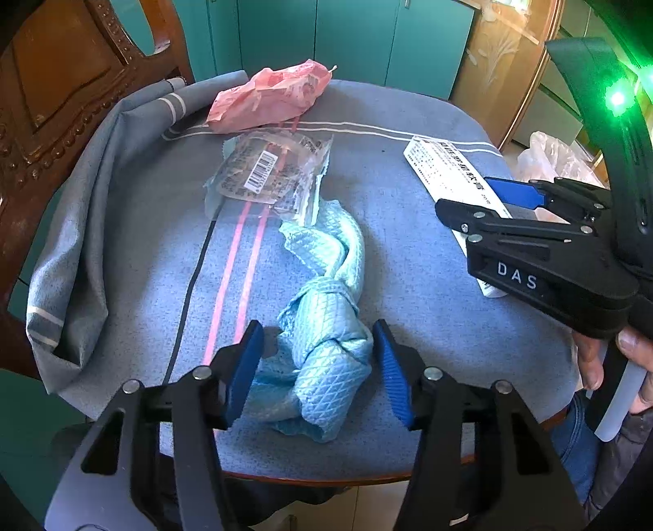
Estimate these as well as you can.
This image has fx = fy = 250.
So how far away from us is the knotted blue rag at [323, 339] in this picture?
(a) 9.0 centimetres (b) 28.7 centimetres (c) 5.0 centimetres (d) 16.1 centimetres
a
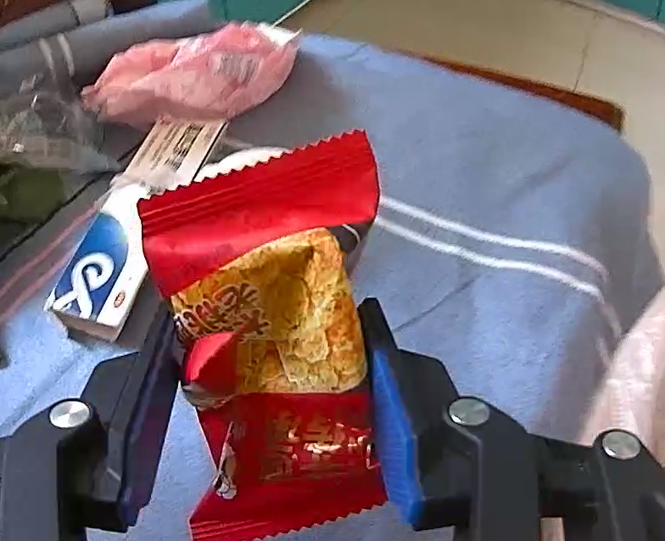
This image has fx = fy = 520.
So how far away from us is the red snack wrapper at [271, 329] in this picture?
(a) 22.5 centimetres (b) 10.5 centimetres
b
